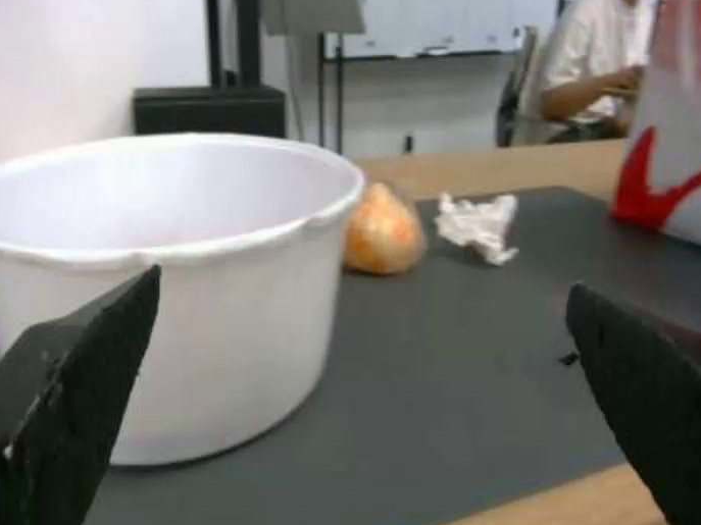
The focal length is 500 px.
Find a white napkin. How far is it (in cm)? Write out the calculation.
Pixel: (467, 223)
Opposite edges: (438, 229), (507, 230)
Apparent size = sqrt((507 - 438)^2 + (230 - 229)^2) = 69 px
Real size ≈ 6.6 cm
Depth = focal length * real size / apparent size = 500 * 6.6 / 69 = 47.8 cm
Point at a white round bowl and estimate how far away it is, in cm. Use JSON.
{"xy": [240, 216], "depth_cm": 37.4}
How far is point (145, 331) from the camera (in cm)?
11.4
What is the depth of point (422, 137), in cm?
332.6
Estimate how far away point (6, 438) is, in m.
0.070
